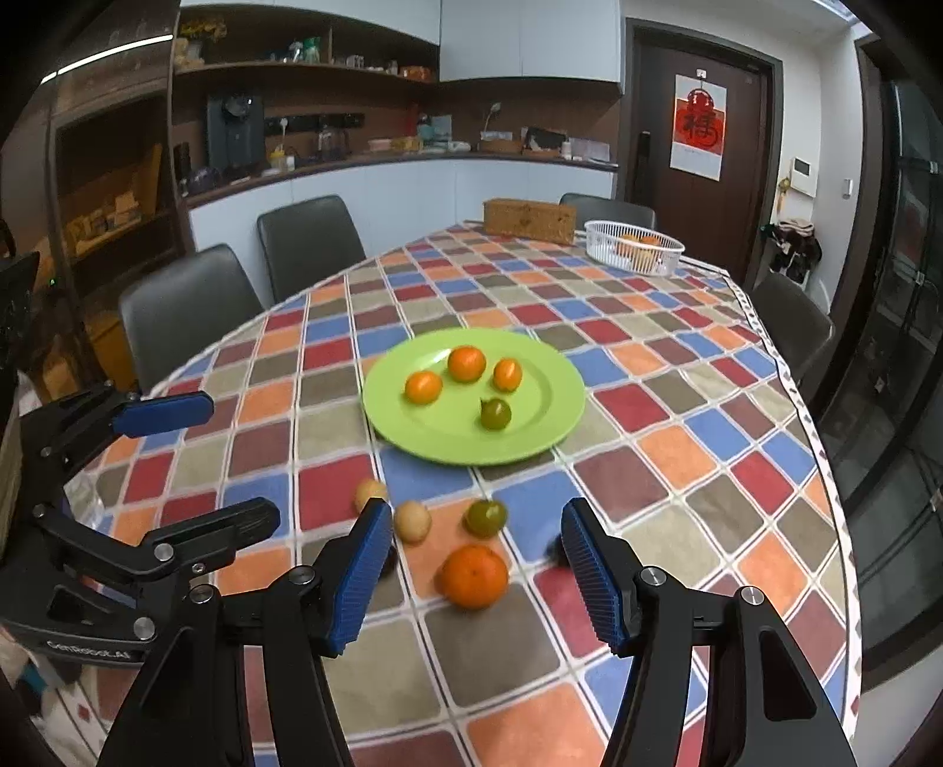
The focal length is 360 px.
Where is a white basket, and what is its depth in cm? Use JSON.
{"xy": [607, 246], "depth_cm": 74.8}
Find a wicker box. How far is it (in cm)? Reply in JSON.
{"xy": [548, 222], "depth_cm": 87.8}
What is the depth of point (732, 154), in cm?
140.1
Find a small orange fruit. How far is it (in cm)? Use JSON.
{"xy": [472, 576], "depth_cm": 19.4}
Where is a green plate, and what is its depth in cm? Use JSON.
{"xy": [447, 432], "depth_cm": 32.5}
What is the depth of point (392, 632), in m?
0.191
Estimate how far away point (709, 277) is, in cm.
80.3
